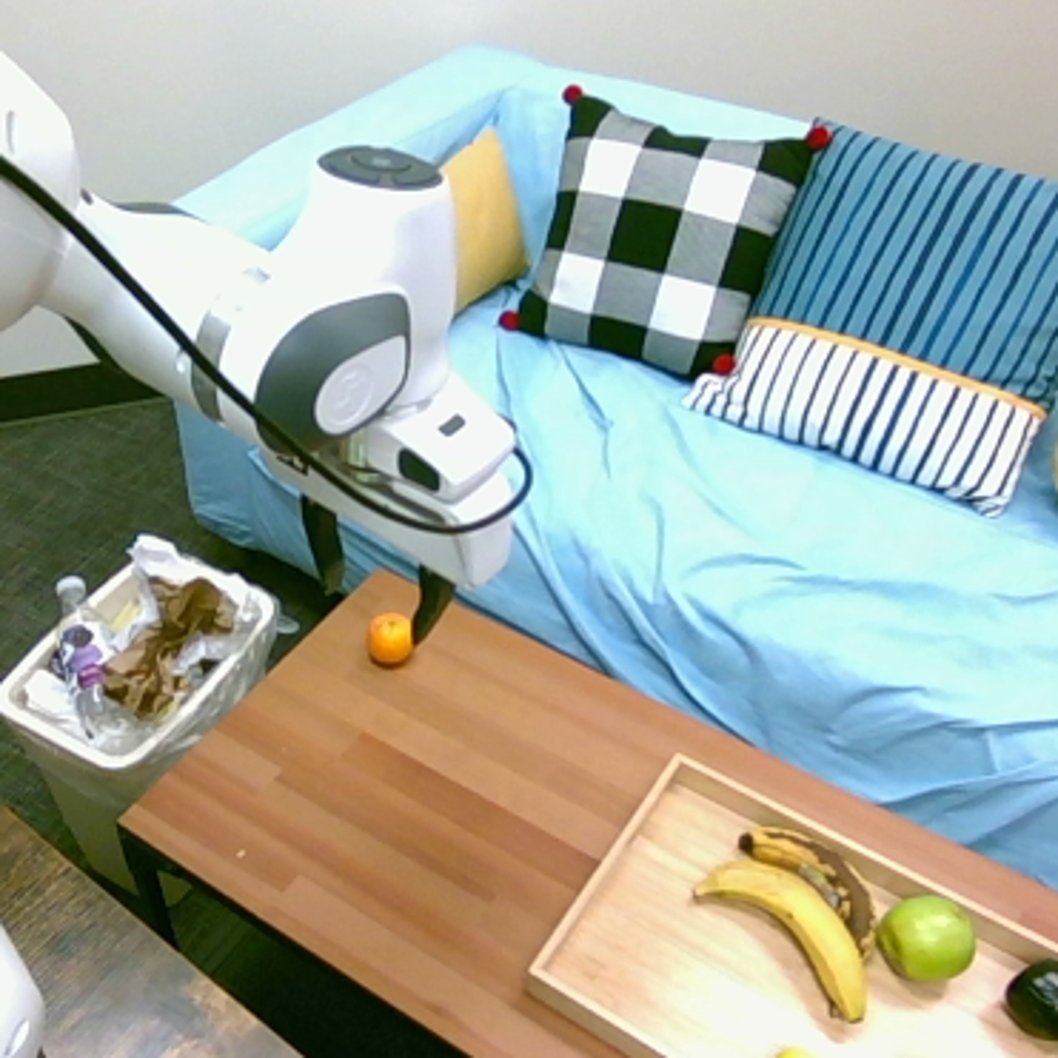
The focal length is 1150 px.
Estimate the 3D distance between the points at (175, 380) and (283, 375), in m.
0.078
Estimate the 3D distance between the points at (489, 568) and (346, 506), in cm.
11.8
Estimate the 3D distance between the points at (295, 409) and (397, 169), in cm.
15.3
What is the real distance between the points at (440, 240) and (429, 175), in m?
0.036
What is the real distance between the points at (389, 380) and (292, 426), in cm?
6.3
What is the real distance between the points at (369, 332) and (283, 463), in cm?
23.7
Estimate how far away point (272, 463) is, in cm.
83.7
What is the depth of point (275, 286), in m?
0.605
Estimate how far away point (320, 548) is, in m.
0.876
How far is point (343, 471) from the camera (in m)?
0.788
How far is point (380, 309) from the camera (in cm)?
61.0
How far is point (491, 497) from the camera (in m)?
0.728
